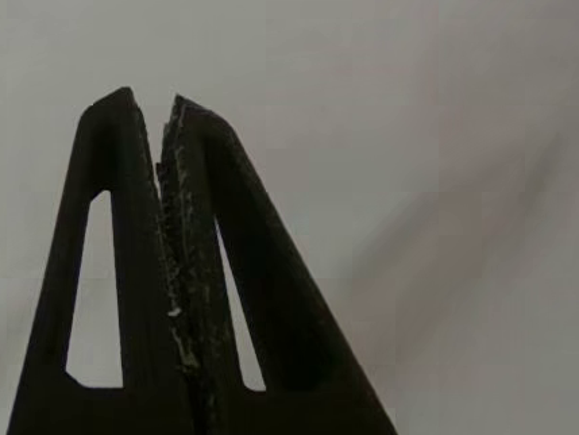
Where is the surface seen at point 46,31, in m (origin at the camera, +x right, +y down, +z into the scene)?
(-0.094, -0.072, 0.330)

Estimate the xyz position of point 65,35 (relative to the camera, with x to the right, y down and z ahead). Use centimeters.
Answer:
(-8.6, -7.0, 32.8)

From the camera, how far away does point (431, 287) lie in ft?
1.323

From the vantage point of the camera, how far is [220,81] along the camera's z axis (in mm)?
313

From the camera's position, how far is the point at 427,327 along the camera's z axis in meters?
0.396

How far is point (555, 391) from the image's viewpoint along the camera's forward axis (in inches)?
14.94

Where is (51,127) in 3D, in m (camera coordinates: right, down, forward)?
(-0.089, -0.033, 0.319)

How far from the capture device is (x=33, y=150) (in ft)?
1.050

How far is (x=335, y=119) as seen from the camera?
0.304 metres

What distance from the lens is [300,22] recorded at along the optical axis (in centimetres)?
31.4

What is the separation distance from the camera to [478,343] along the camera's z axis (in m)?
0.391

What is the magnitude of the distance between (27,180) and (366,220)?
0.125 m

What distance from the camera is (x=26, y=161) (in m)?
0.320
